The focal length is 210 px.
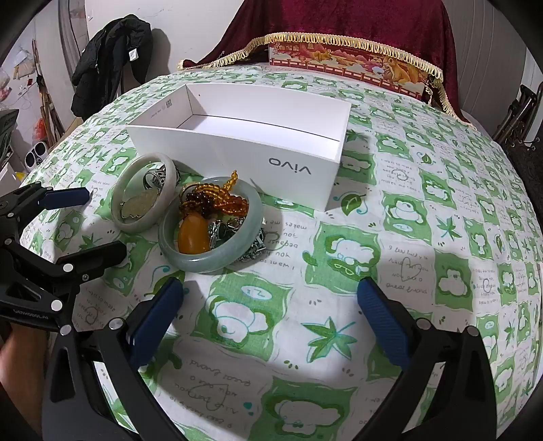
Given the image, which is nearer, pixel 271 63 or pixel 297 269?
pixel 297 269

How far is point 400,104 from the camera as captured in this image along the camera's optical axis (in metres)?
0.275

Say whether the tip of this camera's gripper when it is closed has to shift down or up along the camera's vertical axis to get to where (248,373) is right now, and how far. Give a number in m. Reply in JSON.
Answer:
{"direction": "down", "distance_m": 0.037}

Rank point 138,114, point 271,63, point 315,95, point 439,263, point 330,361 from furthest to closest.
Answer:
point 271,63 → point 138,114 → point 315,95 → point 439,263 → point 330,361

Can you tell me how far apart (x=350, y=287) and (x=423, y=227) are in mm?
82

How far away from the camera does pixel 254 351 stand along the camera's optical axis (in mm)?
89

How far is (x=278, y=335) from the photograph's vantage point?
3.72 inches

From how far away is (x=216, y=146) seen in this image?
13.0 centimetres

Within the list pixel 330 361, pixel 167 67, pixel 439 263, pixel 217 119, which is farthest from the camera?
pixel 167 67

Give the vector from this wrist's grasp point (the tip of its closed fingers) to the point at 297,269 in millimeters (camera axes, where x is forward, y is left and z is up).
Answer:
(-13, -14, 10)

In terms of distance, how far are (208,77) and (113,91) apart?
73.1 centimetres

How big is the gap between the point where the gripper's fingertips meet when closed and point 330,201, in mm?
69

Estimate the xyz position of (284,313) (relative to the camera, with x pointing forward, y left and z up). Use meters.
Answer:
(0.101, -0.007, -0.048)

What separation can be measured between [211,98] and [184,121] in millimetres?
45

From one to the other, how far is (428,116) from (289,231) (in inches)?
14.19

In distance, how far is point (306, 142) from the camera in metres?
0.186

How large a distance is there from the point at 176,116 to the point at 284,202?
0.557 ft

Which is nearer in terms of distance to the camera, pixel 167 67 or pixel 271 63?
pixel 271 63

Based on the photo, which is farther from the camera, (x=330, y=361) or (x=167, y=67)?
(x=167, y=67)

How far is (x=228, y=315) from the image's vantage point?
101 millimetres

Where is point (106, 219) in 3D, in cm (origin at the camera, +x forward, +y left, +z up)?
(13.7, 14.0, 0.2)

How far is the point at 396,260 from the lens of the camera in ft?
0.381

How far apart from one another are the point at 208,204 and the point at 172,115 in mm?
144

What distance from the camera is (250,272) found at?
116 mm

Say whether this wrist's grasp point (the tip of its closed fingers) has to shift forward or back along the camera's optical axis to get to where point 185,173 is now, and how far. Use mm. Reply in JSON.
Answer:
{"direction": "forward", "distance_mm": 37}

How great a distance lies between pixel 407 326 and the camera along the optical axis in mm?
60

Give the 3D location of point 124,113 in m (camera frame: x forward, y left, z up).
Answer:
(0.273, 0.266, 0.198)
